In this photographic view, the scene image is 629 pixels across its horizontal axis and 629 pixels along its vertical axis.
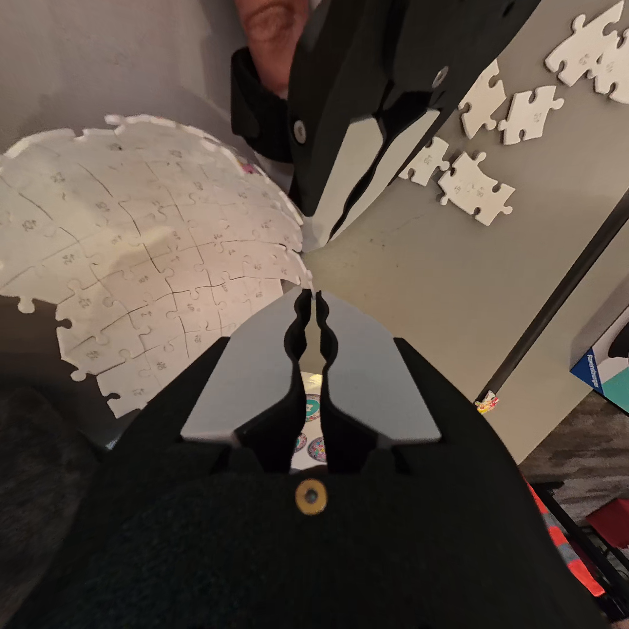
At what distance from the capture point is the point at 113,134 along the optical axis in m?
0.097

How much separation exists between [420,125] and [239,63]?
73 mm

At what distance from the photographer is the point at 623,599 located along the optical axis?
5.371 feet

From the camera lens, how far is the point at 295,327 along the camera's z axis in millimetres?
100

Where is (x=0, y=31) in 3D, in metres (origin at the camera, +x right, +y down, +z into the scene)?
(-0.139, -0.125, 0.117)

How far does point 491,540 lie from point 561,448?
109.21 inches

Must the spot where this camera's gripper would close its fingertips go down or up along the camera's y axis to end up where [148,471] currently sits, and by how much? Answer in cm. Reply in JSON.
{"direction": "down", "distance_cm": 4.4}

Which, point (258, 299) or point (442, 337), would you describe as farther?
point (442, 337)

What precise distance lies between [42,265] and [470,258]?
27.2 cm

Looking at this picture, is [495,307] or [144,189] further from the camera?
[495,307]

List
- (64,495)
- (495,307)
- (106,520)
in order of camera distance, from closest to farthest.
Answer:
(106,520) < (64,495) < (495,307)

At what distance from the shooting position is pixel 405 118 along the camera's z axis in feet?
0.344

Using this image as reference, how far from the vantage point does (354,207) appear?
0.140 m

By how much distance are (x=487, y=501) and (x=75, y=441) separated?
27.7cm

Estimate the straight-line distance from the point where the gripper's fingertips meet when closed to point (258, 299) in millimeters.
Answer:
60

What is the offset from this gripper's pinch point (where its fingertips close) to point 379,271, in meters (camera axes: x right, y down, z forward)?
(0.052, -0.024, 0.067)

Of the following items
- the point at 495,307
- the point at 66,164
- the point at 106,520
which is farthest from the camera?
the point at 495,307

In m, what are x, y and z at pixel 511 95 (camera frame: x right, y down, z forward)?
(0.123, -0.137, 0.165)

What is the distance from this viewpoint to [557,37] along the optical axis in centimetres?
15.4

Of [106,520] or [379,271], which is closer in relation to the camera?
[106,520]

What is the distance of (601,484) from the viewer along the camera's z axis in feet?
8.137

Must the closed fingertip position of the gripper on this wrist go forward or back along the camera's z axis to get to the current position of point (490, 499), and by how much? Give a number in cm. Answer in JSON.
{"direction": "back", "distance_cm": 9.0}

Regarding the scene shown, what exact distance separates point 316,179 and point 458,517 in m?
0.101

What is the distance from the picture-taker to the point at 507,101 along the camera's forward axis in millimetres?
166

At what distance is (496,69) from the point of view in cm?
15.4

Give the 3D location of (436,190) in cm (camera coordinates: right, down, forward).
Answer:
(8.6, -8.7, 18.6)
